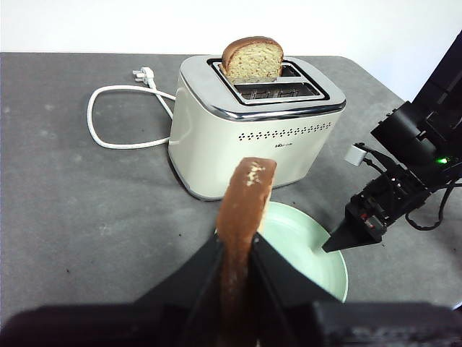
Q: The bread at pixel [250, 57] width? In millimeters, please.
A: 56
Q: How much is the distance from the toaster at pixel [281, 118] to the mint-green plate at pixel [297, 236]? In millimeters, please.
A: 189
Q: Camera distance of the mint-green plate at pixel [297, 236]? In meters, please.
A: 0.511
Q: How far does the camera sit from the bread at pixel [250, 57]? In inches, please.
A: 18.7
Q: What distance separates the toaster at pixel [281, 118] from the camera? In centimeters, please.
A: 44.0
